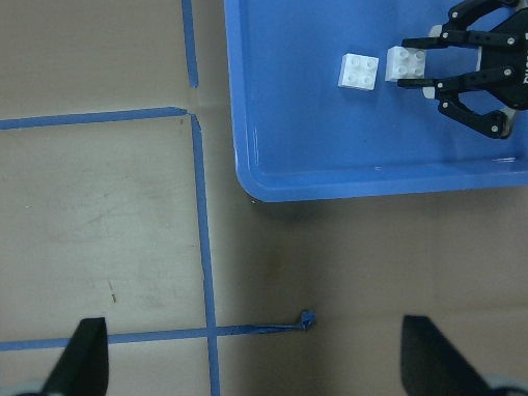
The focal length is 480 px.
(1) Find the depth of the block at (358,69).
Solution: 47.9 centimeters.
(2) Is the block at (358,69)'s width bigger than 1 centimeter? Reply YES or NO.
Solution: YES.
